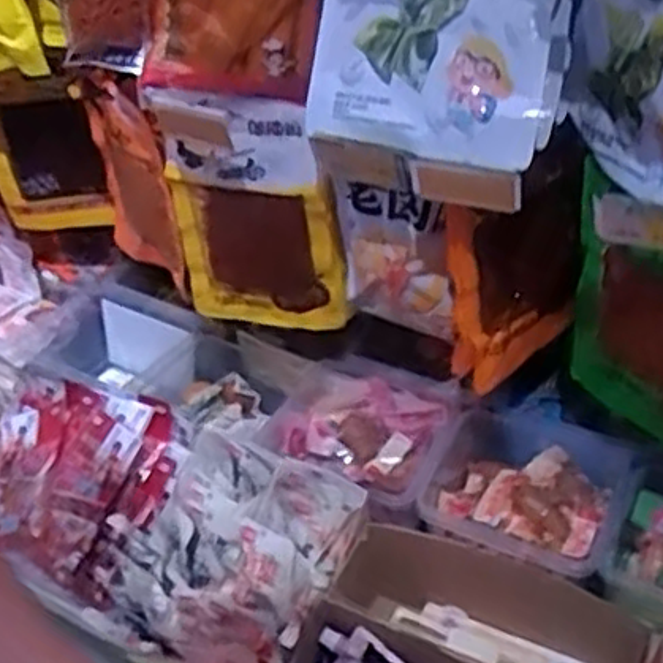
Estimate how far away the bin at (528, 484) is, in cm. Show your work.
Edges: (441, 454), (624, 518)
Physical span ≈ 21.2 cm
Span in pixels = √((624 − 441)² + (518 − 454)²) = 194 px
Focal length ≈ 920 px
Depth = focal length × physical span ÷ span in pixels = 920 × 21.2 ÷ 194 = 100.5 cm
